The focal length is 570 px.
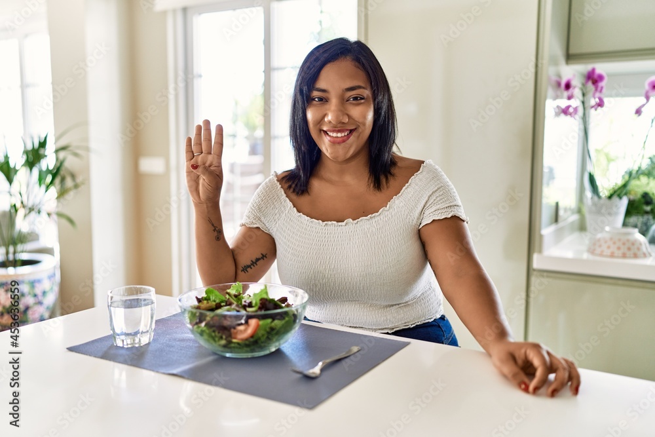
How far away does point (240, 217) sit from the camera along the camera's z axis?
3.25m

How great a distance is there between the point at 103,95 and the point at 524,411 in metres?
2.96

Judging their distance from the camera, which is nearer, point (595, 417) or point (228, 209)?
point (595, 417)

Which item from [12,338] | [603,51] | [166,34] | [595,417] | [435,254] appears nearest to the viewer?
[595,417]

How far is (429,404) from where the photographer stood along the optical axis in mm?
830

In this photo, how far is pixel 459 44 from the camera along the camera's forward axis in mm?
2072

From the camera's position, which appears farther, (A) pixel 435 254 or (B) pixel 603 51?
(B) pixel 603 51

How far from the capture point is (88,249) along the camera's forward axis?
3166mm

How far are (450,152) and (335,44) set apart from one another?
748 mm

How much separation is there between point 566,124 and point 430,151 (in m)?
0.57

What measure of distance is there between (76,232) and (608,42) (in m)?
2.78

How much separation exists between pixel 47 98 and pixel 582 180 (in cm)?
333

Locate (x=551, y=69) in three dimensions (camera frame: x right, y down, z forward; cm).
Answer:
(77, -51, 196)

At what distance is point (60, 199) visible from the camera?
3234mm

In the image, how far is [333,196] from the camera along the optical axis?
1589mm

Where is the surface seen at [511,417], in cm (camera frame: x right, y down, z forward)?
(26, 28, 79)

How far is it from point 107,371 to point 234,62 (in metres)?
2.40

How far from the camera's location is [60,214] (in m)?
3.10

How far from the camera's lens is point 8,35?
3.88m

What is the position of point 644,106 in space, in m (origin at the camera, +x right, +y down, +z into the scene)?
(1.29, -0.45, 2.31)

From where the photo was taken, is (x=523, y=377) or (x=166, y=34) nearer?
(x=523, y=377)

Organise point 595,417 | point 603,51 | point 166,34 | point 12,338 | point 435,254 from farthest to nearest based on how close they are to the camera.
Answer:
point 166,34, point 603,51, point 435,254, point 12,338, point 595,417

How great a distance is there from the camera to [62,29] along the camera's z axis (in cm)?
312
